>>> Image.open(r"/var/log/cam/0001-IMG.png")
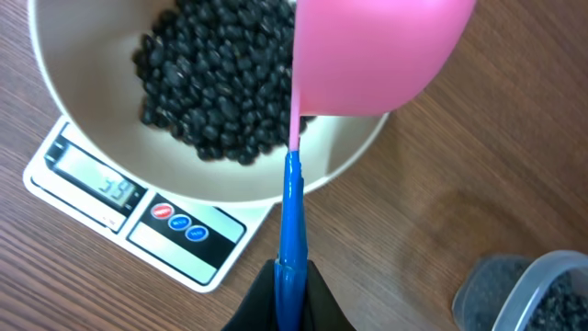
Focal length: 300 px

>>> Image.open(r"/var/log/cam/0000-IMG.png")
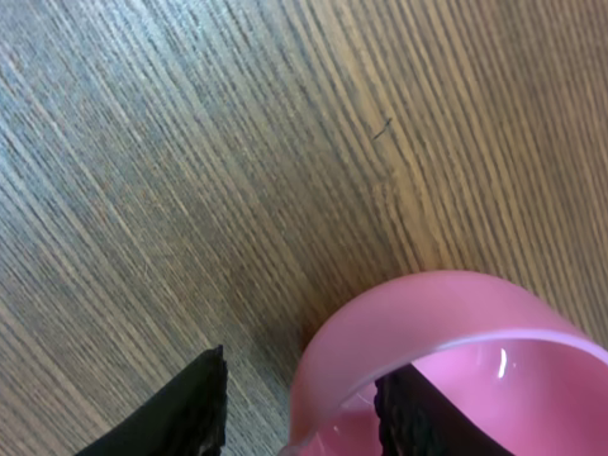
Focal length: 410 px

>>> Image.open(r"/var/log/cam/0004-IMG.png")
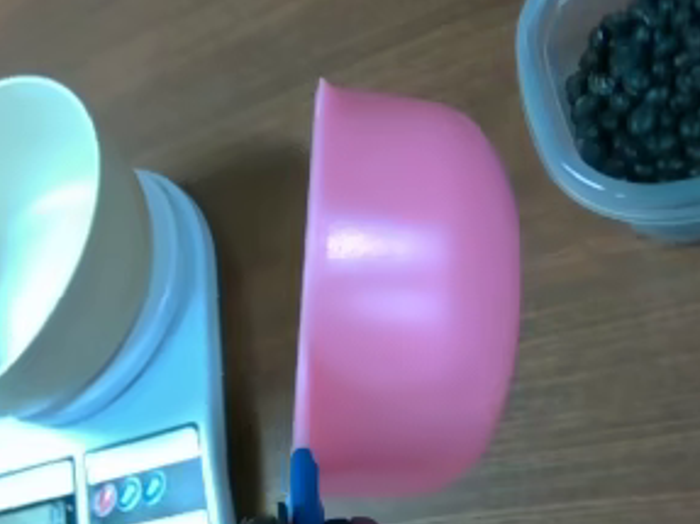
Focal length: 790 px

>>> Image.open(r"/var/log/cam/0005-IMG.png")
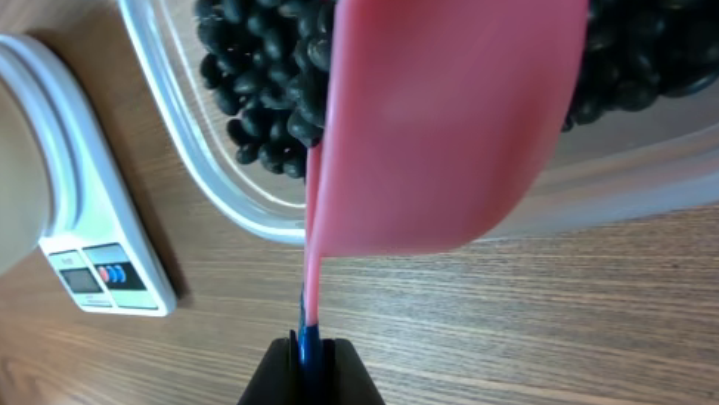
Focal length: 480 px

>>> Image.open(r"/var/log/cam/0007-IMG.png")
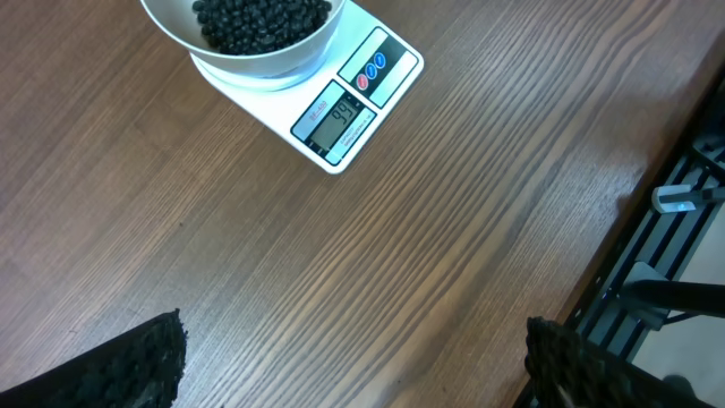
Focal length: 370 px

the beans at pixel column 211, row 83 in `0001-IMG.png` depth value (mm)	185
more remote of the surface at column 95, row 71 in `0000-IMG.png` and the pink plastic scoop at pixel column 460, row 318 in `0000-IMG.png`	surface at column 95, row 71 in `0000-IMG.png`
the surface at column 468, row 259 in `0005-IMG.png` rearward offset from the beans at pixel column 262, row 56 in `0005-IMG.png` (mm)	63
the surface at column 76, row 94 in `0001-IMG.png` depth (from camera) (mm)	134
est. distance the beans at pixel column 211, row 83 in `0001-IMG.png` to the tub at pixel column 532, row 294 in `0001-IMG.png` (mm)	253
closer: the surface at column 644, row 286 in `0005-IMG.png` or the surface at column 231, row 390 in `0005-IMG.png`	surface at column 644, row 286 in `0005-IMG.png`
